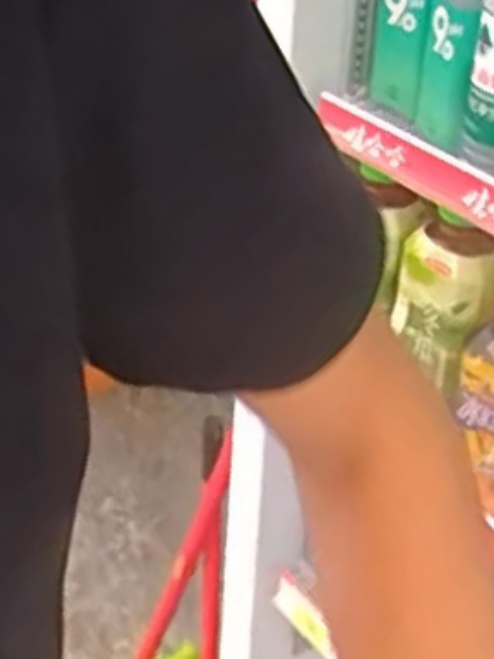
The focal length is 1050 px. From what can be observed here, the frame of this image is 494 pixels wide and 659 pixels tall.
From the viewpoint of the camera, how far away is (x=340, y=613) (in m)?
0.42

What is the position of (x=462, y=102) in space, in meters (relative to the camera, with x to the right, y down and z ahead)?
(0.150, -0.158, 0.711)

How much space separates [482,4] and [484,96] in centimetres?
6.4

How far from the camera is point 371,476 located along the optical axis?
0.39 meters

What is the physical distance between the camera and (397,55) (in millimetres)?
811

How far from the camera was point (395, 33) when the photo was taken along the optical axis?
0.81m

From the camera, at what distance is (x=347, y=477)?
1.307ft

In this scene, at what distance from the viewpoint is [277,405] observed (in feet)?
1.34

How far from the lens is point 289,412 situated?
1.333 feet

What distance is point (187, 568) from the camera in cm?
135.4

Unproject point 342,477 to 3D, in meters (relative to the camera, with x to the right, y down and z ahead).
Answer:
(0.036, 0.054, 0.401)

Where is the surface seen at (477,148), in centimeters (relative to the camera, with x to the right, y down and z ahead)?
(16.1, -12.5, 71.4)

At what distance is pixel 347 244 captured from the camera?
365mm
